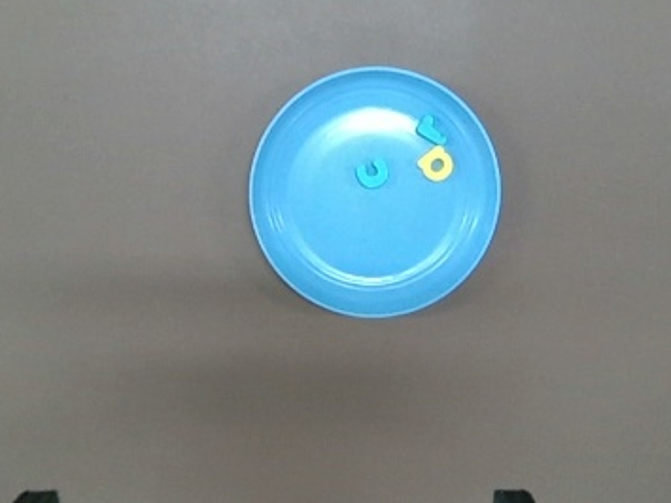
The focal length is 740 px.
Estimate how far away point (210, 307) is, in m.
0.611
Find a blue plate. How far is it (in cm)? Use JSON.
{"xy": [377, 173], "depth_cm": 59.2}
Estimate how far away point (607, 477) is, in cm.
64.1
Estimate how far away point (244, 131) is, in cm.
59.0
